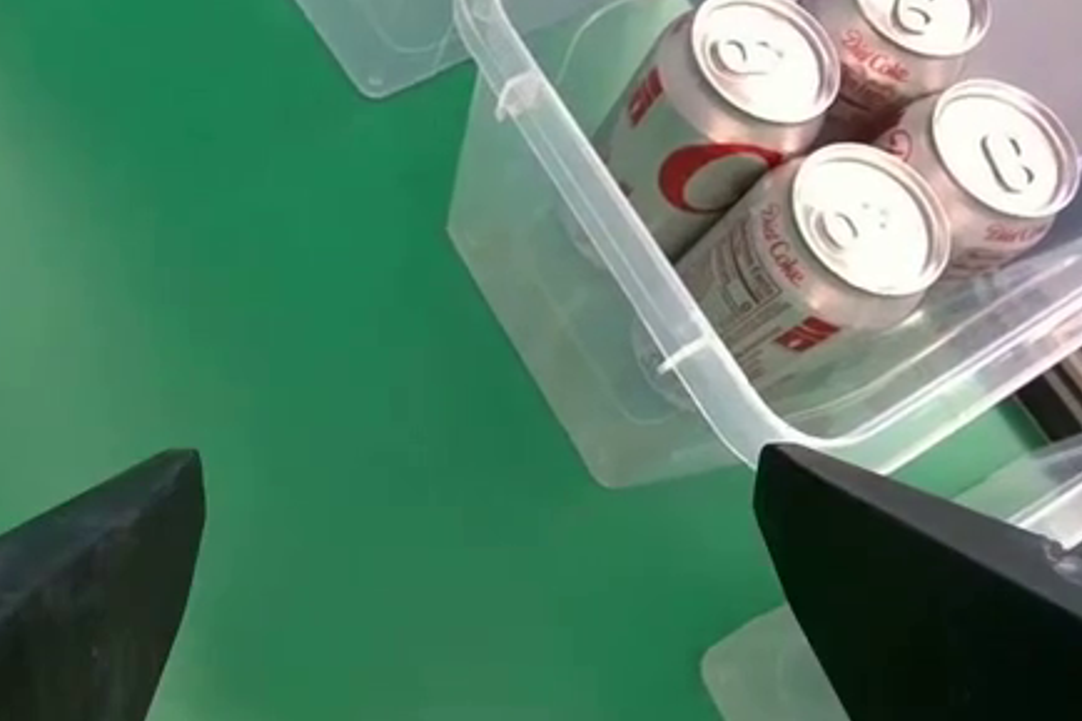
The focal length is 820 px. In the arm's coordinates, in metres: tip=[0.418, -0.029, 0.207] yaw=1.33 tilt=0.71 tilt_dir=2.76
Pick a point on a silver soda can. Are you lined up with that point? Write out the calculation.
Silver soda can: pixel (986, 143)
Where the gripper would land if lowered vertically: (384, 591)
Gap right in the picture: about 0.195 m
Gap up in the picture: about 0.141 m
Picture right, in the arm's axes = (cos(yaw), sin(yaw)) = (cos(1.33), sin(1.33)) = (0.238, 0.971)
Picture up, in the arm's axes = (-sin(yaw), cos(yaw)) = (-0.971, 0.238)
Move = gap right * picture right + gap up * picture up = 0.195 * (0.238, 0.971) + 0.141 * (-0.971, 0.238) = (-0.091, 0.223) m
Target = tip + move = (0.418, -0.029) + (-0.091, 0.223) = (0.327, 0.194) m
Distance to move = sqrt((-0.091)^2 + 0.223^2) = 0.241 m
Lined up (within 0.02 m)? 0.241 >= 0.02, so no
